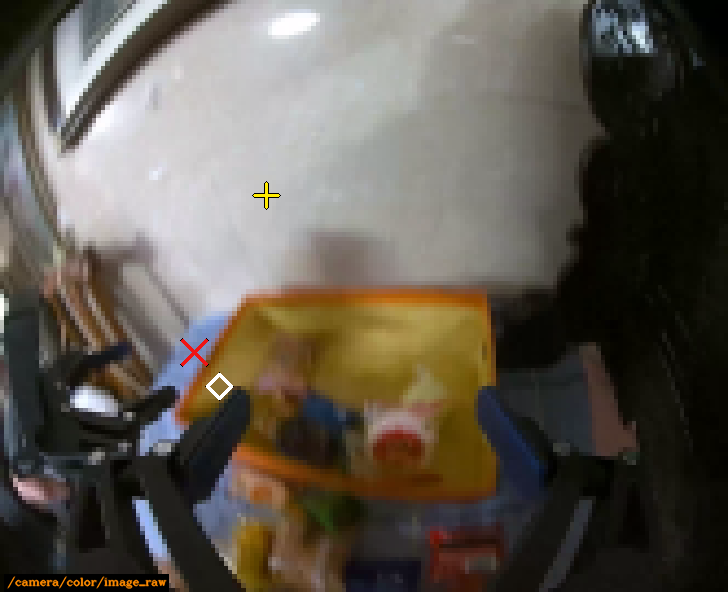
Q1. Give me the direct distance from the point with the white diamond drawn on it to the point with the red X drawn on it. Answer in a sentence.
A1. The distance is about 21.7 cm.

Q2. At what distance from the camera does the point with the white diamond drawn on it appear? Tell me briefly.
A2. Estimated at 31.6 cm.

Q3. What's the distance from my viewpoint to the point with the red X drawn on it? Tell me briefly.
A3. Approximately 47.2 cm.

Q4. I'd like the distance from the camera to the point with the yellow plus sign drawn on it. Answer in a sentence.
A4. That's 34.4 cm.

